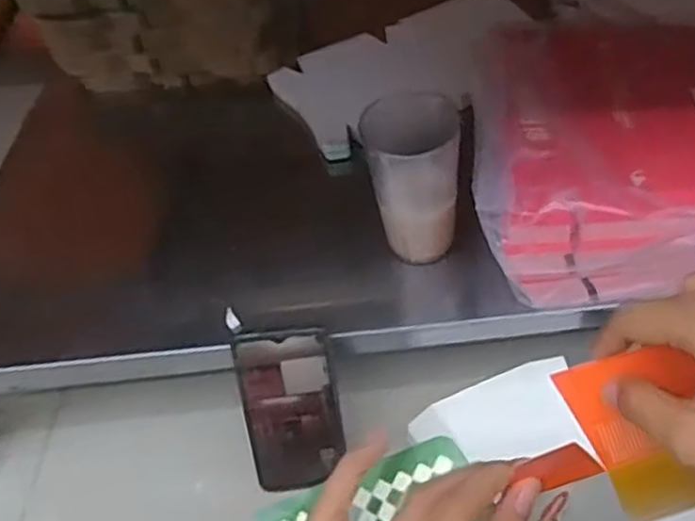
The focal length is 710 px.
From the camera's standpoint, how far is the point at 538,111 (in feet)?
2.158

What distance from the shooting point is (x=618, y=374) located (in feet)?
0.896

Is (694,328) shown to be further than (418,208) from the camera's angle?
No

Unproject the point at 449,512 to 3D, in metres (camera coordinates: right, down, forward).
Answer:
(0.039, 0.090, 0.268)

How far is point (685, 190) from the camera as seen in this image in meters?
0.563

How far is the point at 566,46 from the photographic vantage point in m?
0.742

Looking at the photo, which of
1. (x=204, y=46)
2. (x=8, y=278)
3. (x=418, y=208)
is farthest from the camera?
(x=204, y=46)

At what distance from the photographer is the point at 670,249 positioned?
0.550 m

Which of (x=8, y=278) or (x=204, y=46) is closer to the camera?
(x=8, y=278)

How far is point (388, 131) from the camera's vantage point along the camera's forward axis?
594mm

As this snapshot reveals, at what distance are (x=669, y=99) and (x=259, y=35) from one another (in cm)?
46.4

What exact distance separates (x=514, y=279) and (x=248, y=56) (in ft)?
1.438

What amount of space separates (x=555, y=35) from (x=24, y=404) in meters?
0.668

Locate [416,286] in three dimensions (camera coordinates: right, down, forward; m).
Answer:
(0.077, 0.026, 0.757)

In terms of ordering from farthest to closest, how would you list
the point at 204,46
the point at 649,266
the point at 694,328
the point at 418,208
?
1. the point at 204,46
2. the point at 418,208
3. the point at 649,266
4. the point at 694,328

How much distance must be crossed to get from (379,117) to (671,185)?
257 mm

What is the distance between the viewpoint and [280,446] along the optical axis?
2.213 ft

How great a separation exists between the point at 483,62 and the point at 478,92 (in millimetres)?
53

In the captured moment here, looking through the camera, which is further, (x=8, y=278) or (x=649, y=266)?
(x=8, y=278)

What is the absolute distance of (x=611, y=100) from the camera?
64.8cm

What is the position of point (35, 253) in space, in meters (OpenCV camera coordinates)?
(-0.265, -0.012, 0.736)

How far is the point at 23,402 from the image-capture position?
824mm

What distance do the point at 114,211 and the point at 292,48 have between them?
260 millimetres
